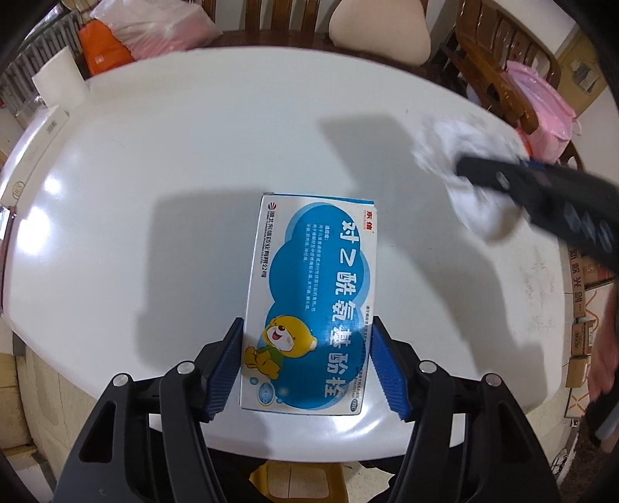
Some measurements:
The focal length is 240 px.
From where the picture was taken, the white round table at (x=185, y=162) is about 16.0 cm away.
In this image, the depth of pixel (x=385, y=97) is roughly 20.9 cm.
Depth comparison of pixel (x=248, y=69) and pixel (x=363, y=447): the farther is pixel (x=248, y=69).
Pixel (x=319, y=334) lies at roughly 10.5 cm from the camera.
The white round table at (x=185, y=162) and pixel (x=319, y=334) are 16.1 cm apart.
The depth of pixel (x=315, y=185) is 16.4 cm.
